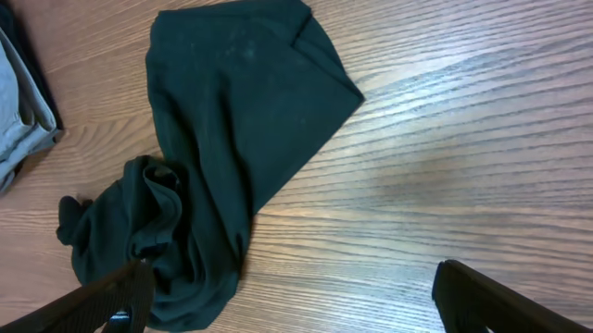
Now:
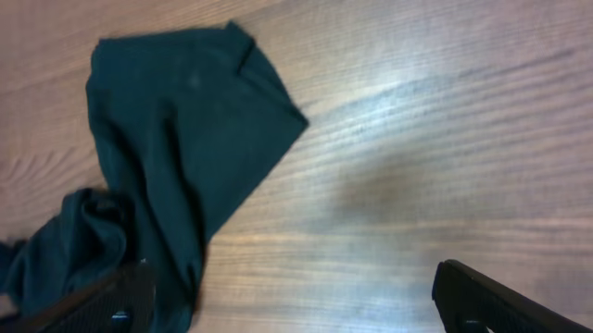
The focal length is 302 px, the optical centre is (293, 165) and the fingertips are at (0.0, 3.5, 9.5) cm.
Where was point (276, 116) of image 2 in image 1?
[331, 89]
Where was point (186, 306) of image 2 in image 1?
[234, 272]
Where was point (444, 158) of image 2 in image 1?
[510, 139]
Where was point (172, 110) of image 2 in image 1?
[226, 83]
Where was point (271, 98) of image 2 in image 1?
[325, 71]
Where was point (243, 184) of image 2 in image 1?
[293, 158]
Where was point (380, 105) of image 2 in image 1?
[443, 80]
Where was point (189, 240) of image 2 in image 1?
[238, 210]
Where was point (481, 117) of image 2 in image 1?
[561, 94]
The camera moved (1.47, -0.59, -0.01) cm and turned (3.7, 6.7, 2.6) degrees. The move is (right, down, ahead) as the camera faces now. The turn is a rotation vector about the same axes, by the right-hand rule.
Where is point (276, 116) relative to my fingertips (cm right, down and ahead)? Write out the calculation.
In image 1: (331, 89)
Lens distortion: small
With the camera's turn undone = (331, 89) rotated by (-3.7, -6.7, -2.6) degrees = (292, 109)
Parallax in x = 292 - 276 = 16 px
Pixels from centre = 292 - 293 = -1 px
Depth = (focal length * move right - pixels from centre * move ahead) / parallax = (302 * 1.47 - (-1) * (-0.01)) / 16 = (443.94 - 0.01) / 16 = 443.93 / 16 = 27.7 cm
Right of the camera = (x - centre x) * depth / focal length = (276 - 293) * 27.7 / 302 = -1.6 cm
Down from the camera = (y - centre y) * depth / focal length = (116 - 165) * 27.7 / 302 = -4.5 cm
Offset = (right, down, depth) - fingertips = (-1.6, -4.5, 27.7) - (0.0, 3.5, 9.5) = (-1.6, -8.0, 18.2) cm
Between the fingers? no
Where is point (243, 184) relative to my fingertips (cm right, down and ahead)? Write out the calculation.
In image 1: (293, 158)
Lens distortion: small
With the camera's turn undone = (293, 158) rotated by (-3.7, -6.7, -2.6) degrees = (258, 178)
Parallax in x = 258 - 243 = 15 px
Pixels from centre = 258 - 293 = -35 px
Depth = (focal length * move right - pixels from centre * move ahead) / parallax = (302 * 1.47 - (-35) * (-0.01)) / 15 = (443.94 - 0.35) / 15 = 443.59 / 15 = 29.6 cm
Right of the camera = (x - centre x) * depth / focal length = (243 - 293) * 29.6 / 302 = -4.9 cm
Down from the camera = (y - centre y) * depth / focal length = (184 - 165) * 29.6 / 302 = 1.9 cm
Offset = (right, down, depth) - fingertips = (-4.9, 1.9, 29.6) - (0.0, 3.5, 9.5) = (-4.9, -1.6, 20.1) cm
Between the fingers? no
